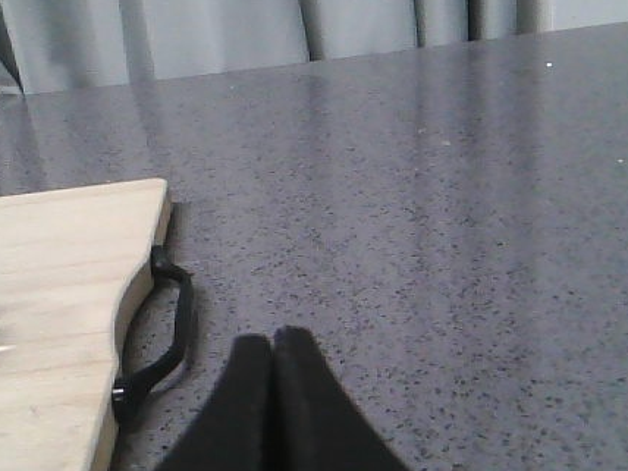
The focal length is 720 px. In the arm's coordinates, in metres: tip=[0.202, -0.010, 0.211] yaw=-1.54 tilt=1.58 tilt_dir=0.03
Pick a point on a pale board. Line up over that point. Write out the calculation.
Pale board: at (27, 351)
Where the gripper would land: below the picture
Error right in the picture: about -0.106 m
Error up in the picture: about 0.134 m
Picture right, in the arm's axes = (cos(yaw), sin(yaw)) = (cos(-1.54), sin(-1.54)) = (0.031, -1.000)
Picture up, in the arm's axes = (-sin(yaw), cos(yaw)) = (1.000, 0.031)
Move = error right * picture right + error up * picture up = -0.106 * (0.031, -1.000) + 0.134 * (1.000, 0.031) = (0.131, 0.110) m
Target = tip + move = (0.202, -0.010) + (0.131, 0.110) = (0.333, 0.100) m
Distance to move = sqrt(0.131^2 + 0.110^2) = 0.171 m
Lined up before moving (within 0.02 m)? 0.171 >= 0.02, so no
